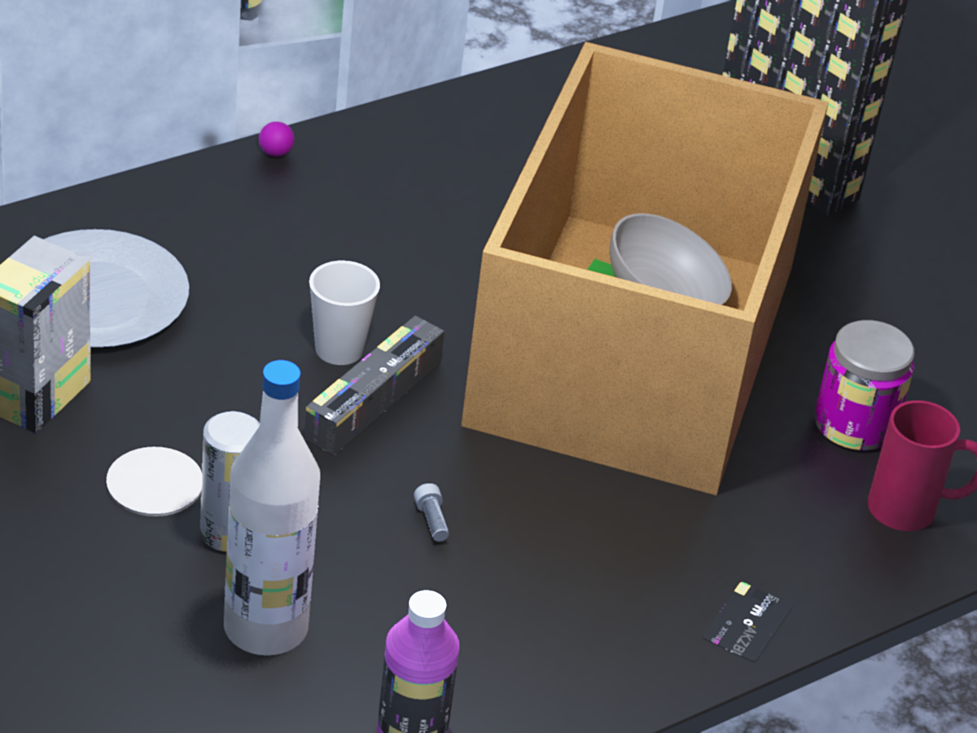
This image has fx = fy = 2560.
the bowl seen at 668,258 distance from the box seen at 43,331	2 feet
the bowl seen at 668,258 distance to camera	9 feet
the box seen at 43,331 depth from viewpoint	8 feet
